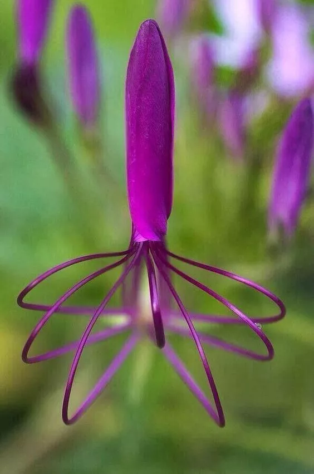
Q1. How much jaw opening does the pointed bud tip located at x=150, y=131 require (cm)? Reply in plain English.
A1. A gripper closing on the pointed bud tip located at x=150, y=131 needs an opening of about 0.4 centimeters.

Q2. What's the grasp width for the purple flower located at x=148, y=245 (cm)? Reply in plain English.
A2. For the purple flower located at x=148, y=245, the width is 2.5 centimeters.

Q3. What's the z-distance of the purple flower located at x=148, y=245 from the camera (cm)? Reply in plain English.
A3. The purple flower located at x=148, y=245 sits 8.7 centimeters from the camera.

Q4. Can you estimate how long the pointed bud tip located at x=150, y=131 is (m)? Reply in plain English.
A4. The overall length of the pointed bud tip located at x=150, y=131 works out to 0.021 meters.

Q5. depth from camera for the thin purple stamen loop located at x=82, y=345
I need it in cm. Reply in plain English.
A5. The distance from the camera to the thin purple stamen loop located at x=82, y=345 is 8.8 centimeters.

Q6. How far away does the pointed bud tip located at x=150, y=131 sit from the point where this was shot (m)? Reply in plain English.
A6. The camera sees the pointed bud tip located at x=150, y=131 at a depth of 0.080 meters.

